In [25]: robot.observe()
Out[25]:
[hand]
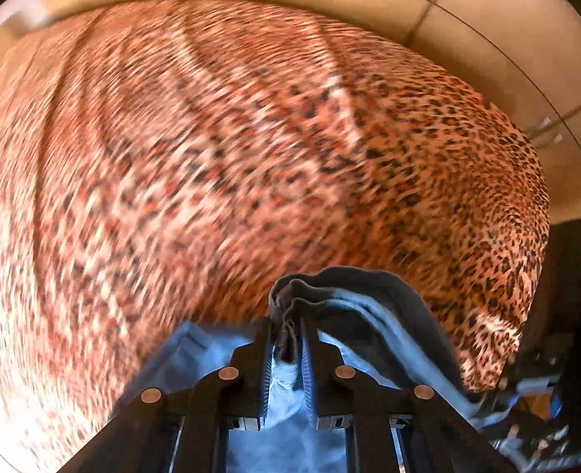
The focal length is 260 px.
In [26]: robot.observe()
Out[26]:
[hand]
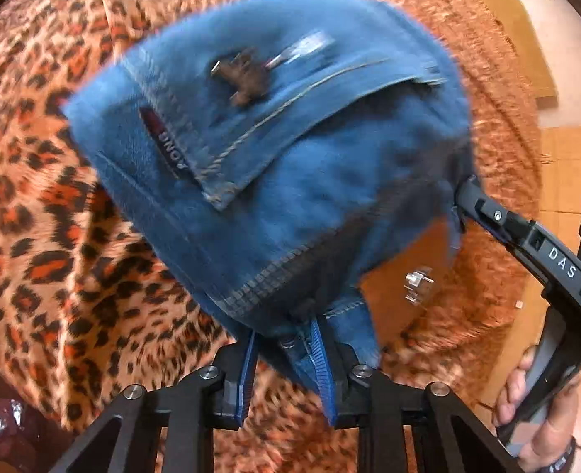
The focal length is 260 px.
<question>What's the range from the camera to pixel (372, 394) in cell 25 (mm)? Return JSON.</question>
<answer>{"result_mm": 62}</answer>
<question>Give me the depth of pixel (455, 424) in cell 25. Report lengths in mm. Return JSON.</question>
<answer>{"result_mm": 45}</answer>
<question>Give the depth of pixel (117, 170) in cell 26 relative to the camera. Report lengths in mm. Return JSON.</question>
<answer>{"result_mm": 64}</answer>
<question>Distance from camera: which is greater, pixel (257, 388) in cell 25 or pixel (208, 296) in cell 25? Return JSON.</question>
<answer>{"result": "pixel (208, 296) in cell 25"}</answer>
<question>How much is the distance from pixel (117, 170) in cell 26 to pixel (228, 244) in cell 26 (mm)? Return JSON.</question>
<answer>{"result_mm": 45}</answer>
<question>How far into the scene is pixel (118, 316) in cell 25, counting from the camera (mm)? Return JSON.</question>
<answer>{"result_mm": 184}</answer>
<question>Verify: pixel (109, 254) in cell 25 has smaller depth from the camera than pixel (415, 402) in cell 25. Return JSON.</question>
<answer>{"result": false}</answer>
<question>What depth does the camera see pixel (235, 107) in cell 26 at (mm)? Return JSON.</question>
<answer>{"result_mm": 69}</answer>
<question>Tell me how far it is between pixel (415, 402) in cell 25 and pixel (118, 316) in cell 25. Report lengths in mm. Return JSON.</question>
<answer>{"result_mm": 231}</answer>
